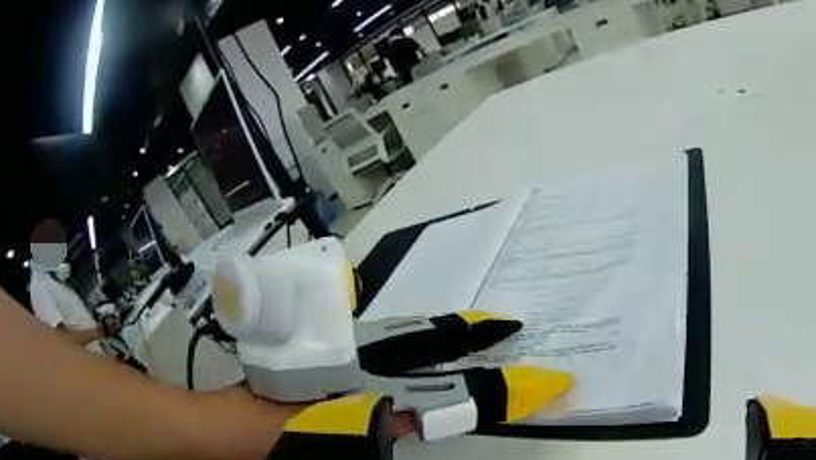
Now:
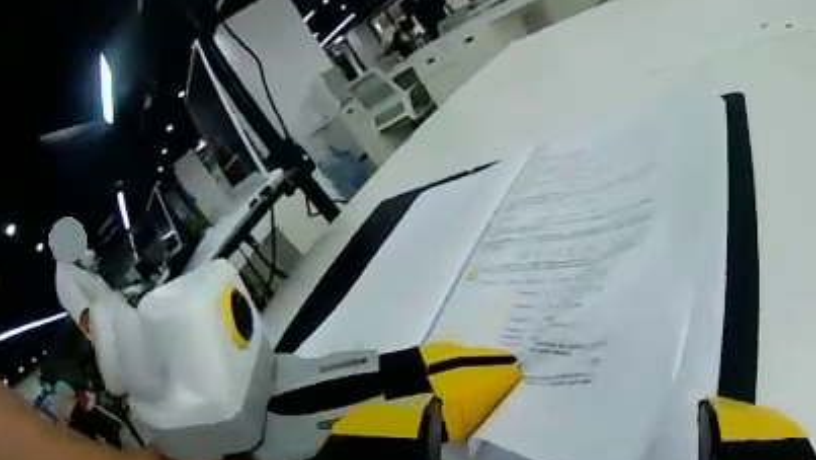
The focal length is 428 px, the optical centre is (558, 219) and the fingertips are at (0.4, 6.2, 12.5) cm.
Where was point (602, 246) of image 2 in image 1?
[600, 261]
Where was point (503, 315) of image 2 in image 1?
[523, 310]
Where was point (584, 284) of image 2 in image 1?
[588, 288]
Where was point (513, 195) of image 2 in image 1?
[519, 226]
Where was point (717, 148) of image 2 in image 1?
[681, 193]
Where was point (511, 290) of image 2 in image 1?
[527, 294]
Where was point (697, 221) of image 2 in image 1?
[670, 248]
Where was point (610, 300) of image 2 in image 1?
[609, 301]
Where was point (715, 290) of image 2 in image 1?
[681, 301]
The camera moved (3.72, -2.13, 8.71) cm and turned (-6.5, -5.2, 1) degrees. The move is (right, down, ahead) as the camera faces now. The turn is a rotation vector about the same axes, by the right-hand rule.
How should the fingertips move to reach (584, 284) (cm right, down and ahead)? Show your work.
In image 1: (588, 288)
Lens distortion: small
With the camera's turn undone = (588, 288) rotated by (6.5, 5.2, -1) degrees = (628, 238)
Disparity in y = 238 - 284 = -46 px
Pixels from centre = 238 - 219 = 19 px
Depth = (focal length * move down - pixels from centre * move ahead) / disparity = (428 * (-2.13) - 19 * 8.71) / (-46) = (-911.64 - 165.49) / (-46) = -1077.13 / (-46) = 23.4 cm
Right of the camera = (x - centre x) * depth / focal length = (584 - 558) * 23.4 / 428 = 1.4 cm
Down from the camera = (y - centre y) * depth / focal length = (284 - 219) * 23.4 / 428 = 3.6 cm
Offset = (right, down, depth) - fingertips = (1.4, 3.6, 23.4) - (0.4, 6.2, 12.5) = (1.0, -2.6, 10.9) cm
Is that point where the fingertips would close? no
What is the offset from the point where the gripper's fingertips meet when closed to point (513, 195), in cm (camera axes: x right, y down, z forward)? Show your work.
In image 1: (519, 226)
Lens distortion: small
With the camera's turn undone = (519, 226) rotated by (6.5, 5.2, -1) degrees = (558, 178)
Disparity in x = 558 - 513 = 45 px
Pixels from centre = 558 - 558 = 0 px
Depth = (focal length * move right - pixels from centre * move ahead) / disparity = (428 * 3.72 - 0 * 8.71) / 45 = (1592.16 - 0) / 45 = 1592.16 / 45 = 35.4 cm
Right of the camera = (x - centre x) * depth / focal length = (513 - 558) * 35.4 / 428 = -3.7 cm
Down from the camera = (y - centre y) * depth / focal length = (195 - 219) * 35.4 / 428 = -2.0 cm
Offset = (right, down, depth) - fingertips = (-3.7, -2.0, 35.4) - (0.4, 6.2, 12.5) = (-4.1, -8.2, 22.9) cm
Is that point where the fingertips would close? no
